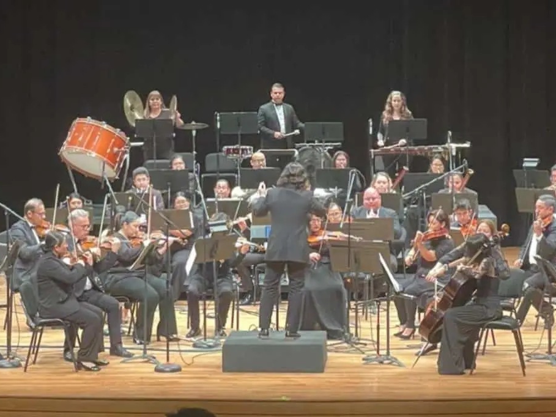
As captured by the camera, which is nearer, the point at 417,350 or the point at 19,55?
the point at 417,350

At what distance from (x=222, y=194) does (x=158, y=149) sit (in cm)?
289

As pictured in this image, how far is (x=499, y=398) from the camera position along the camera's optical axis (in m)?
12.6

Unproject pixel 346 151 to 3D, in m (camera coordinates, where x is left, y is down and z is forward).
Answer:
(-1.02, -0.85, 30.63)

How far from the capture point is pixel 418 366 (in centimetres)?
1663

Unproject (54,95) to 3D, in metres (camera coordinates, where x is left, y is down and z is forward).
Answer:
(3.30, -1.67, 30.29)

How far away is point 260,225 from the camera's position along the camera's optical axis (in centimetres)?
2025

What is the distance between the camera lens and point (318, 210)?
16831 millimetres

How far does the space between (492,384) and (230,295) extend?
448cm

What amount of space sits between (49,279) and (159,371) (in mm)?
1135

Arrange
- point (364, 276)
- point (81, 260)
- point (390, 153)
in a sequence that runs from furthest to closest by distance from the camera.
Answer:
point (390, 153)
point (364, 276)
point (81, 260)

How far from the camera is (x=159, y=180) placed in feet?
70.3

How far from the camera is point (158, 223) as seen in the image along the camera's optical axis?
62.7ft

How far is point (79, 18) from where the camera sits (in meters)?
29.9

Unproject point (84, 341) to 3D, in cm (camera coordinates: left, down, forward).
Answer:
(157, 108, 1671)

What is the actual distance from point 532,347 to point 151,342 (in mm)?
3477

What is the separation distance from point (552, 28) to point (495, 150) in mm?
2035

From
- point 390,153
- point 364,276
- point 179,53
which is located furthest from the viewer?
point 179,53

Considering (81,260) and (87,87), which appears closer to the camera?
(81,260)

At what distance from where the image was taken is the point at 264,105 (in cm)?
2611

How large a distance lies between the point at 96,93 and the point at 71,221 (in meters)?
13.5

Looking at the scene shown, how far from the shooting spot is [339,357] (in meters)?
17.4

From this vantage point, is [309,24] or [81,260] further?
[309,24]
